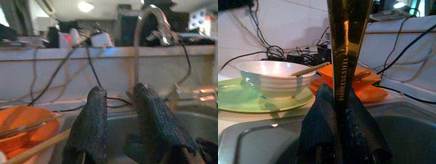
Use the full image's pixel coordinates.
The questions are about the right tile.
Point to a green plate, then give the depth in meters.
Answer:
(238, 99), 0.263 meters

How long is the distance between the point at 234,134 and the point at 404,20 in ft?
1.66

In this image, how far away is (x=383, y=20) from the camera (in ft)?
1.59

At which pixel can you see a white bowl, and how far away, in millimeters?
[274, 80], 234 millimeters

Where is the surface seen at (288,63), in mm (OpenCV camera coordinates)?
(-98, -43, 358)

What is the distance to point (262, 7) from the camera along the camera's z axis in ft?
2.17

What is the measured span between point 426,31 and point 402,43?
0.10 metres

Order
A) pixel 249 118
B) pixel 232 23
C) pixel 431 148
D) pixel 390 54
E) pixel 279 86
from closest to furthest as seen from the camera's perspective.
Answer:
pixel 249 118, pixel 279 86, pixel 431 148, pixel 390 54, pixel 232 23

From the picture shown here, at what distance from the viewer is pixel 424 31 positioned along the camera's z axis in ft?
1.24

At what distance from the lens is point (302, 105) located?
0.26 meters

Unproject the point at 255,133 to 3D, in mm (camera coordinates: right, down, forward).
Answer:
(-96, 72, 186)

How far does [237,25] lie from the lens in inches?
25.25

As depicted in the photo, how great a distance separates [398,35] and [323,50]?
14.30 inches

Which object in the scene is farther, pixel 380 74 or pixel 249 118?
pixel 380 74

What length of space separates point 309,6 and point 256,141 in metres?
0.79

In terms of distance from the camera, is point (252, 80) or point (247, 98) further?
point (247, 98)

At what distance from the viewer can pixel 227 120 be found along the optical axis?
206mm

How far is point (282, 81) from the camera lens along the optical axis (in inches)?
9.46

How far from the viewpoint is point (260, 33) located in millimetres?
685

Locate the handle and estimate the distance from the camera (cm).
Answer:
[348,51], 5.8 cm
